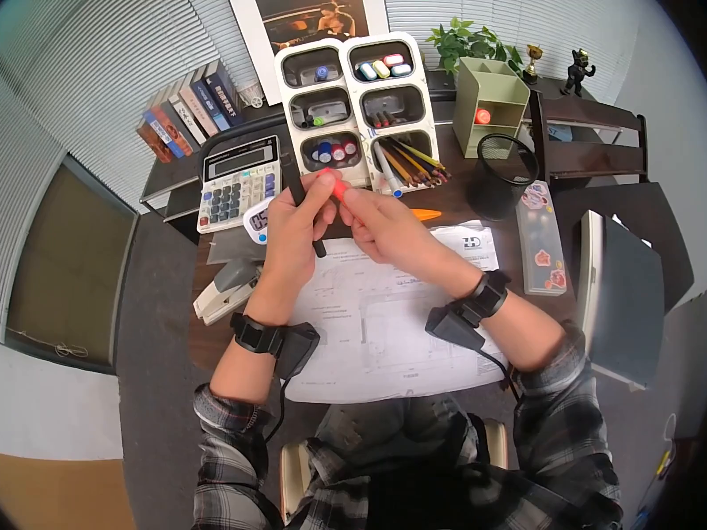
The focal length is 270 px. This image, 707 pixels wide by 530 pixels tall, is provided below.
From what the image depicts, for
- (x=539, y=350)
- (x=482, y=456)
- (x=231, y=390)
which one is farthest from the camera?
(x=482, y=456)

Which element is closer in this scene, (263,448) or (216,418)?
(216,418)

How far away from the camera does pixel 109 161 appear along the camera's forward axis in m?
0.886

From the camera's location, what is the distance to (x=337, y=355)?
1.028 feet

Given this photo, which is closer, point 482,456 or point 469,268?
point 469,268

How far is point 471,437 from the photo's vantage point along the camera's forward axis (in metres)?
0.419

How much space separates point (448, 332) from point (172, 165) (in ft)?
3.582

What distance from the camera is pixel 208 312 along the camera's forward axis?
1.107ft

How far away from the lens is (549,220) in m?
0.332

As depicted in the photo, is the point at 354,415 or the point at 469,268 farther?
the point at 354,415

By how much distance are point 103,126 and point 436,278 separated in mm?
1384

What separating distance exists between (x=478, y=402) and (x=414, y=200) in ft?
2.750

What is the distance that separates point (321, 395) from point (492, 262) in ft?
0.896

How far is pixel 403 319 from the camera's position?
31.2cm

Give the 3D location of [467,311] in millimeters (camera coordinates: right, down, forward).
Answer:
(119, 48, 264)

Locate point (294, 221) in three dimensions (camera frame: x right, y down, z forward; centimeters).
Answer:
(-5.8, -4.3, 26.2)

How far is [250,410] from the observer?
264mm

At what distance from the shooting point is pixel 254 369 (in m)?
0.274

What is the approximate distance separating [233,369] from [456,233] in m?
0.323

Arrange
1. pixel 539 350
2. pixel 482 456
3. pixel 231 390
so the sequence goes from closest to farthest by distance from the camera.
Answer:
1. pixel 539 350
2. pixel 231 390
3. pixel 482 456

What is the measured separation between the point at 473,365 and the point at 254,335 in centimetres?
25.6

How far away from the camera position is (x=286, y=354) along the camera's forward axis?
27.9cm

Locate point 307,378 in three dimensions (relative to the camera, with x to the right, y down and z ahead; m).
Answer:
(-0.054, 0.141, 0.311)
